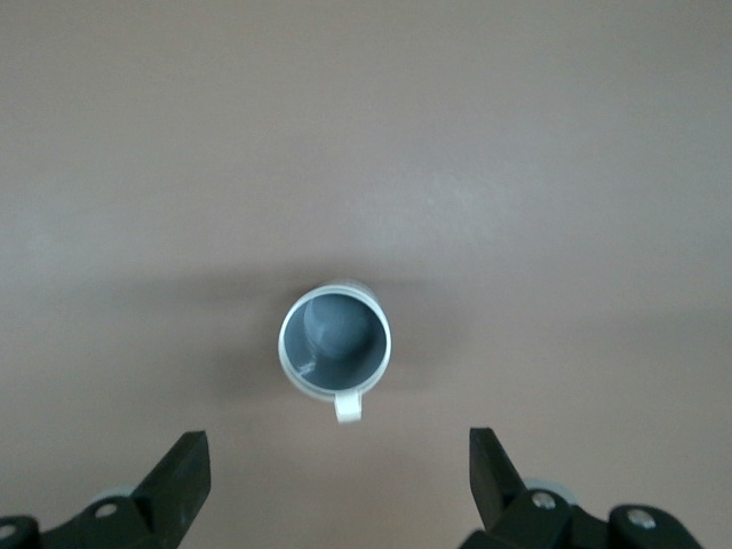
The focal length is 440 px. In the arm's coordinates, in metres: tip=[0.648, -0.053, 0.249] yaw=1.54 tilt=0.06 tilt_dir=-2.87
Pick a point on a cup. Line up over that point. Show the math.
Cup: pixel (334, 343)
Going straight down, the gripper lands at: (359, 326)
Error right in the image ≈ -0.024 m
Error up in the image ≈ -0.016 m
Image right, in the arm's axes = (cos(yaw), sin(yaw)) = (cos(1.54), sin(1.54)) = (0.031, 1.000)
Image up, in the arm's axes = (-sin(yaw), cos(yaw)) = (-1.000, 0.031)
Move = error right × image right + error up × image up = -0.024 × (0.031, 1.000) + (-0.016) × (-1.000, 0.031) = (0.015, -0.024) m
New position = tip + move = (0.648, -0.053) + (0.015, -0.024) = (0.663, -0.077) m
Length of the move = √(0.015² + (-0.024)²) = 0.028 m
Lined up before moving (within 0.02 m)? 0.028 ≥ 0.02, so no
